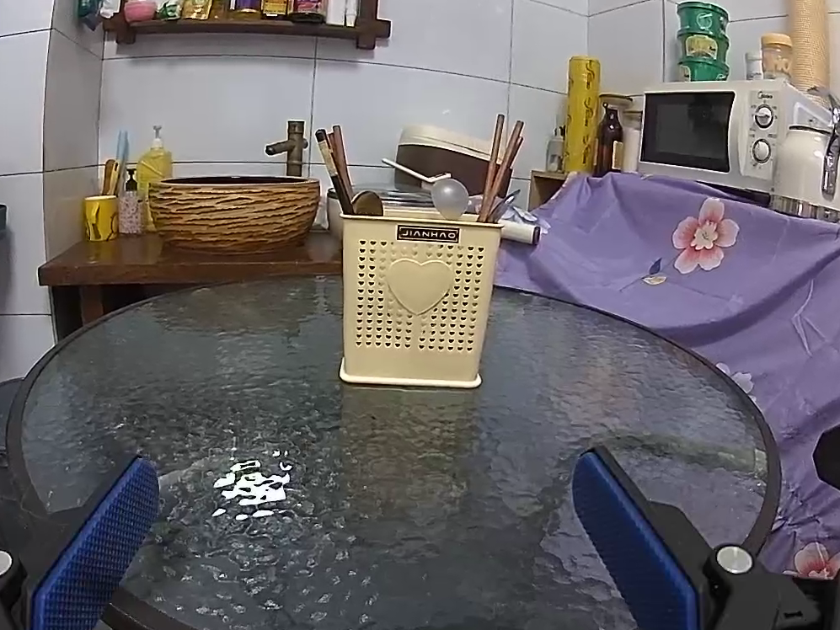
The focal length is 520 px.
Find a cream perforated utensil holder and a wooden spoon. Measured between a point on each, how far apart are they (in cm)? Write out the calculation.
Cream perforated utensil holder: at (416, 301), depth ≈ 45.9 cm
Wooden spoon: at (368, 200), depth ≈ 47.4 cm
Offset across the image ≈ 10.2 cm
Depth offset = 47.4 - 45.9 = 1.5 cm
Distance = √(offset across the image² + depth offset²) = √(10.2² + 1.5²) = 10.3 cm
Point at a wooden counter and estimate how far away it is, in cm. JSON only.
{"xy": [165, 257], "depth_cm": 98.8}
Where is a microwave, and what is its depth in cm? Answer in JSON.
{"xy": [717, 131], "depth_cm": 91.5}
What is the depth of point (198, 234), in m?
0.987
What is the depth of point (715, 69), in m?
0.980
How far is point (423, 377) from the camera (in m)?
0.483
